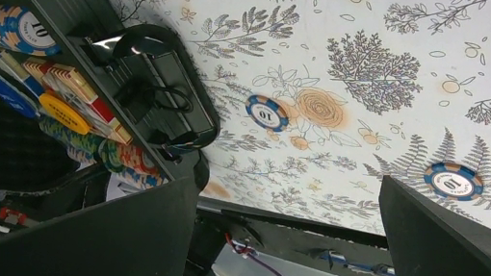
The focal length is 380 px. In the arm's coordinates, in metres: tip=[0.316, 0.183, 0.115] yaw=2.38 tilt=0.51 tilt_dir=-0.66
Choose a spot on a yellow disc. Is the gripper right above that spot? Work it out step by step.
Yellow disc: pixel (59, 109)
Spot straight below the gripper: (381, 37)
Gap right in the picture ≈ -0.244 m
Gap up in the picture ≈ -0.115 m
Picture right, in the arm's axes = (cos(yaw), sin(yaw)) = (cos(2.38), sin(2.38)) = (-0.724, 0.690)
Picture up, in the arm's axes = (-sin(yaw), cos(yaw)) = (-0.690, -0.724)
Move = gap right · picture right + gap up · picture up = -0.244 · (-0.724, 0.690) + (-0.115) · (-0.690, -0.724) = (0.256, -0.085) m
Goal = tip + move = (0.316, 0.183) + (0.256, -0.085) = (0.572, 0.098) m
Distance to move = √(0.256² + (-0.085)²) = 0.270 m
Lined up (within 0.02 m)? 0.270 ≥ 0.02, so no
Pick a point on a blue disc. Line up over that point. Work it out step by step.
Blue disc: pixel (452, 181)
Spot straight below the gripper: (381, 37)
Gap right in the picture ≈ 0.073 m
Gap up in the picture ≈ -0.098 m
Picture right, in the arm's axes = (cos(yaw), sin(yaw)) = (cos(2.38), sin(2.38)) = (-0.724, 0.690)
Picture up, in the arm's axes = (-sin(yaw), cos(yaw)) = (-0.690, -0.724)
Move = gap right · picture right + gap up · picture up = 0.073 · (-0.724, 0.690) + (-0.098) · (-0.690, -0.724) = (0.015, 0.121) m
Goal = tip + move = (0.316, 0.183) + (0.015, 0.121) = (0.331, 0.304) m
Distance to move = √(0.015² + 0.121²) = 0.122 m
Lined up already (within 0.02 m)? 0.122 ≥ 0.02, so no
